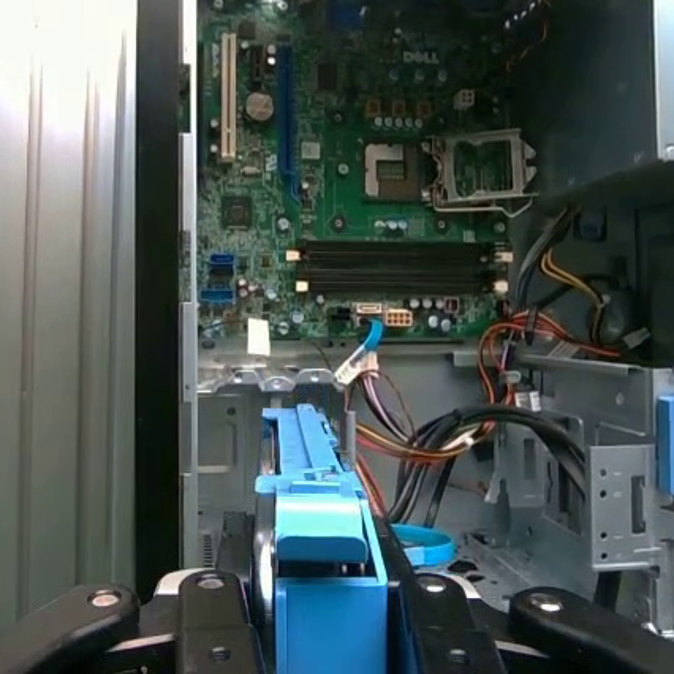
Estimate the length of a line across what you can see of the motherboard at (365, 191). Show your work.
Actual size ≈ 22.6 cm
Edge pixels: (364, 329), (367, 17)
Size in pixels = √((367 - 364)² + (329 - 17)²) = 312 px
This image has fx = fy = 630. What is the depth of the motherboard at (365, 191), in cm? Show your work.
Distance = focal length · actual size / size in pixels = 630 · 22.6 / 312 = 45.6 cm
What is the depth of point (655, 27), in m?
0.318
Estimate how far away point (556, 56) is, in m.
0.407
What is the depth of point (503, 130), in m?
0.438
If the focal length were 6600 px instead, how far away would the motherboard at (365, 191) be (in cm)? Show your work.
Distance = focal length · actual size / size in pixels = 6600 · 22.6 / 312 = 478.1 cm
